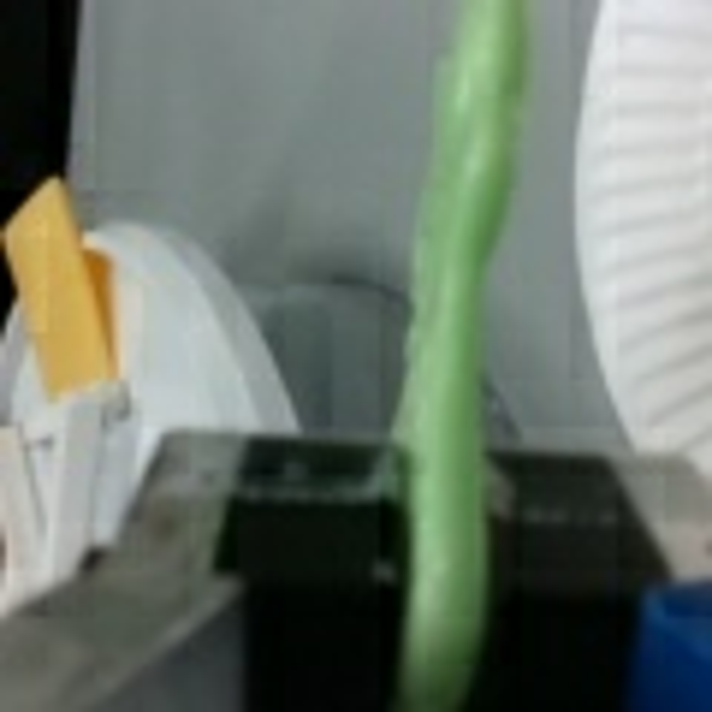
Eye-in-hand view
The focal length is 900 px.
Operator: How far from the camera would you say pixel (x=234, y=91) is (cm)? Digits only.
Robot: 38.6
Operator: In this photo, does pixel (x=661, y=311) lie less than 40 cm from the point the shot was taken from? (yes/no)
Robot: yes
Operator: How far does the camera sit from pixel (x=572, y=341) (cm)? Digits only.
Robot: 24.5
